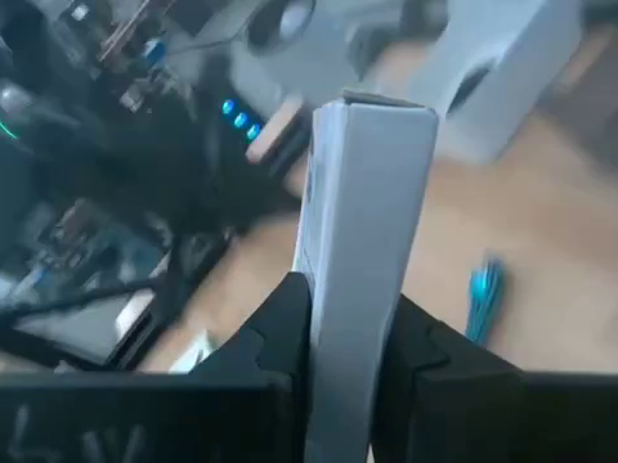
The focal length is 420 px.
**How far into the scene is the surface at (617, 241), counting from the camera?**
13.1 in.

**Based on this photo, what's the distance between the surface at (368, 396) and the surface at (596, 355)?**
11.6 in.

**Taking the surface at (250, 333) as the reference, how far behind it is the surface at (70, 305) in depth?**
20.7 in.

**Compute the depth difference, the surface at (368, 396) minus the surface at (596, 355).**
-8.8 in.

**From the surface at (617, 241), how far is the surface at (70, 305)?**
25.8 in.

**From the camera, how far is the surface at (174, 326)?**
25.7 in.

